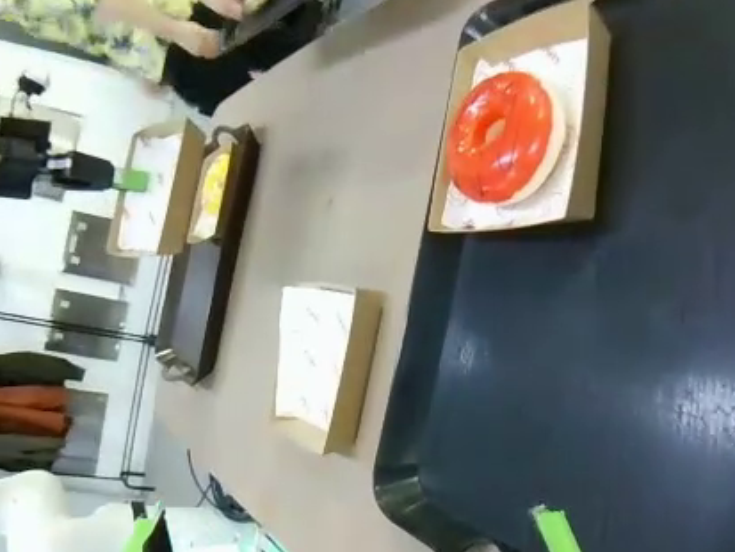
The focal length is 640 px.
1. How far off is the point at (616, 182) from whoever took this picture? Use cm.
approximately 36.2 centimetres
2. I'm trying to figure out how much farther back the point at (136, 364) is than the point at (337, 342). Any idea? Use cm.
approximately 358.1 centimetres
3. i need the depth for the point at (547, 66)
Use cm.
approximately 39.9 centimetres
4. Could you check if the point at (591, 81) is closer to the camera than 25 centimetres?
nope
